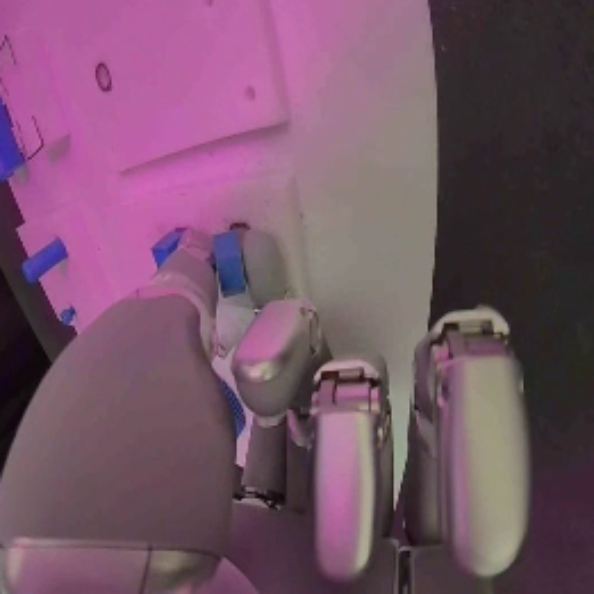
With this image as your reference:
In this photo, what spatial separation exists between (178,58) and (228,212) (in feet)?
0.19

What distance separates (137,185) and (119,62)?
0.06 m

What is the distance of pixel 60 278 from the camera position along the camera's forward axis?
0.24 meters

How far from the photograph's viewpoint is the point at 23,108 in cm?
13.9

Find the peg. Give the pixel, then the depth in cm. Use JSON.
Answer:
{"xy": [231, 260], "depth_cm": 12.1}

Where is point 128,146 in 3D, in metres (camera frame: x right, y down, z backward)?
(-0.082, -0.063, -0.135)

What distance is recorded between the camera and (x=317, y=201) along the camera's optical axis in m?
0.12

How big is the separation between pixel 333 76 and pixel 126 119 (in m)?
0.10

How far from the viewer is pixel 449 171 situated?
97mm

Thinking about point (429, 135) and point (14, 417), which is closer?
point (429, 135)

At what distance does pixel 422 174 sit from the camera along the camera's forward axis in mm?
101

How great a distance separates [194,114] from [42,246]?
0.23m

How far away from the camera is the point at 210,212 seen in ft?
0.44

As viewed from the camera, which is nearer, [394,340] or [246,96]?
[246,96]

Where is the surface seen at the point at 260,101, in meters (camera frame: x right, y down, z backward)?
(-0.011, -0.056, -0.103)

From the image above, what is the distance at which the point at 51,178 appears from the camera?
0.625 feet

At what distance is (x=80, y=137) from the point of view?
15.4 cm

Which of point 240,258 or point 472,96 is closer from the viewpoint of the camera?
point 472,96
